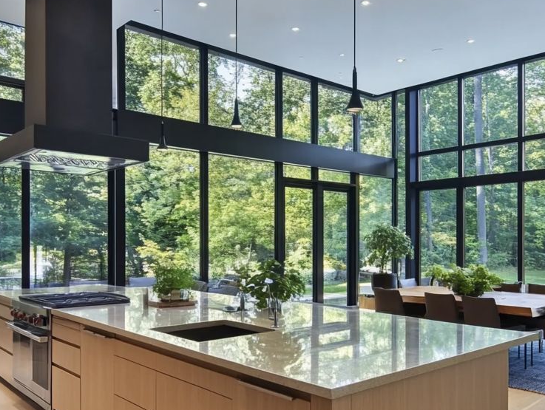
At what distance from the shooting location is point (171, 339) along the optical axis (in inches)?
106

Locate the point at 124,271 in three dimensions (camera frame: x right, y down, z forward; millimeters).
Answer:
(-1973, 897, 7105)

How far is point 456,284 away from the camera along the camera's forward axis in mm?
5958

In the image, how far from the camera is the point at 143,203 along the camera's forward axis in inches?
285

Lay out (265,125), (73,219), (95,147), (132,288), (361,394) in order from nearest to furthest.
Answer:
(361,394) < (95,147) < (132,288) < (73,219) < (265,125)

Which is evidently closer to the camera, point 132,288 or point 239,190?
point 132,288

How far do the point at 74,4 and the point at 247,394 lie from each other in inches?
149

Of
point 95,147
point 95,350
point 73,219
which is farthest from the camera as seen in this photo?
point 73,219

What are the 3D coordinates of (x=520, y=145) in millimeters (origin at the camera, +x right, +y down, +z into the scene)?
(4026, -959, 8225)

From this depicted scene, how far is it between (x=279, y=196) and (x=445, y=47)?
3.44 m

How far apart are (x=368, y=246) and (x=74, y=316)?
21.8ft

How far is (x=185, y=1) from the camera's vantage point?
6187 mm

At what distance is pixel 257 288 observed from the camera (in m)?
3.36

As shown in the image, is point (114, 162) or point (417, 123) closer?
point (114, 162)

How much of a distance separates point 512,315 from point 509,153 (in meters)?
3.84

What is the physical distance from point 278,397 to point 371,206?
826 centimetres

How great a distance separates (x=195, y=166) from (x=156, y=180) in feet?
2.00

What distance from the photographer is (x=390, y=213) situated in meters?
10.1

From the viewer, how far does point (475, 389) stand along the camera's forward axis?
8.56 ft

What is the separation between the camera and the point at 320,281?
366 inches

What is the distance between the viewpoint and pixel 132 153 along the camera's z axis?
4.29 m

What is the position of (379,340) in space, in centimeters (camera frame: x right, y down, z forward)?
(57, 72, 270)

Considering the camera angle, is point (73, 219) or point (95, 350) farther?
point (73, 219)
